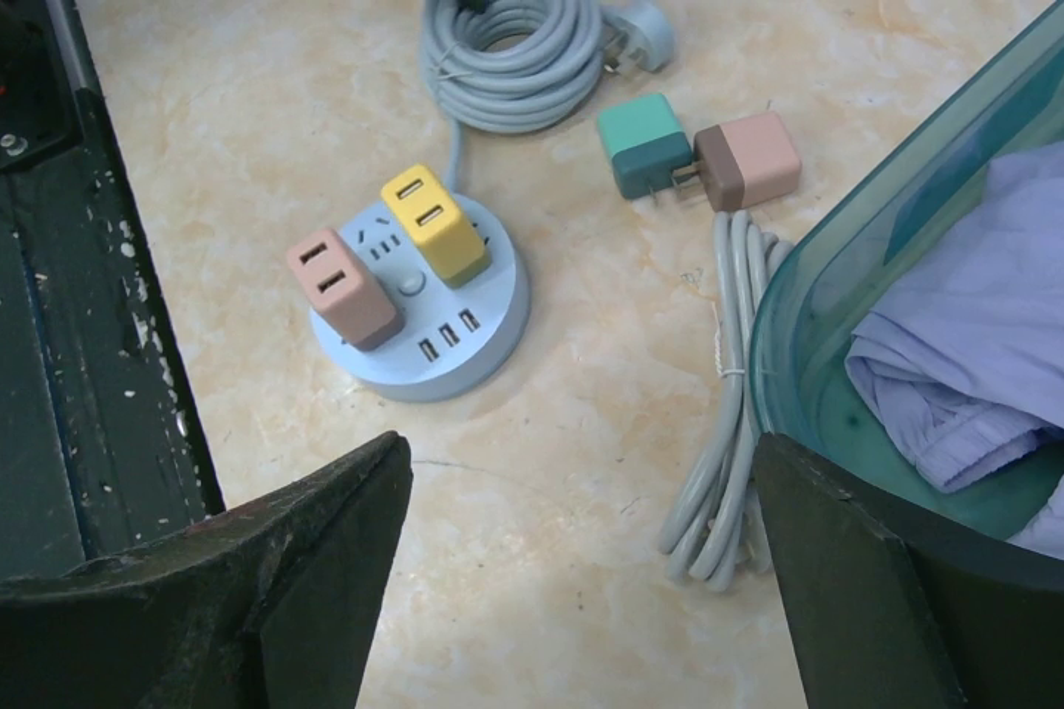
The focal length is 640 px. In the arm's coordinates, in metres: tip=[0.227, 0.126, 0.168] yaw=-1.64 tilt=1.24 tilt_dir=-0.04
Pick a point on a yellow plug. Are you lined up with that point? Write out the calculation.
Yellow plug: pixel (444, 235)
Where the gripper would land, going straight down: (623, 526)
Error right in the picture ~ -0.073 m
Error up in the picture ~ 0.117 m
Picture right, in the arm's axes = (cos(yaw), sin(yaw)) = (cos(-1.64), sin(-1.64)) = (-0.069, -0.998)
Picture up, in the arm's axes = (-sin(yaw), cos(yaw)) = (0.998, -0.069)
Move = error right * picture right + error up * picture up = -0.073 * (-0.069, -0.998) + 0.117 * (0.998, -0.069) = (0.122, 0.065) m
New position = tip + move = (0.227, 0.126) + (0.122, 0.065) = (0.349, 0.191) m
Distance to move = sqrt(0.122**2 + 0.065**2) = 0.138 m
Lined up (within 0.02 m)? 0.138 >= 0.02, so no
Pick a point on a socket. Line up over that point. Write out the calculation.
Socket: pixel (452, 346)
Where the gripper would land, going straight down: (623, 526)
Error right in the picture ~ -0.079 m
Error up in the picture ~ 0.082 m
Picture right, in the arm's axes = (cos(yaw), sin(yaw)) = (cos(-1.64), sin(-1.64)) = (-0.069, -0.998)
Picture up, in the arm's axes = (-sin(yaw), cos(yaw)) = (0.998, -0.069)
Move = error right * picture right + error up * picture up = -0.079 * (-0.069, -0.998) + 0.082 * (0.998, -0.069) = (0.087, 0.073) m
New position = tip + move = (0.227, 0.126) + (0.087, 0.073) = (0.314, 0.199) m
Distance to move = sqrt(0.087**2 + 0.073**2) = 0.114 m
Lined up before the move (within 0.02 m)? 0.114 >= 0.02, so no
